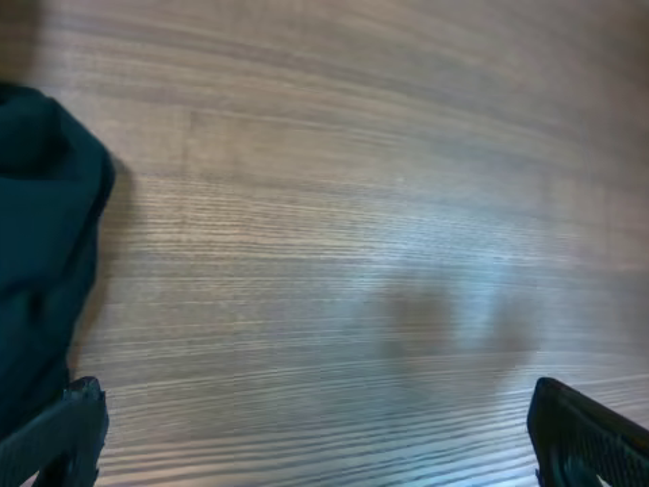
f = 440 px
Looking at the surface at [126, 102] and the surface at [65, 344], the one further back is the surface at [126, 102].
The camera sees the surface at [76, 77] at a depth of 280 millimeters.
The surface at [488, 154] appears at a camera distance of 439 millimeters.
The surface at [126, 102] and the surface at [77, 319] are 145 millimeters apart.
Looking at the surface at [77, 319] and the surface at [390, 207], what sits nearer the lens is the surface at [77, 319].
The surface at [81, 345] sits 258 millimeters from the camera.
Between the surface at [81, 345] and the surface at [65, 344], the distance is 27 millimeters.
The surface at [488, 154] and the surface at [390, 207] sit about 139 millimeters from each other.
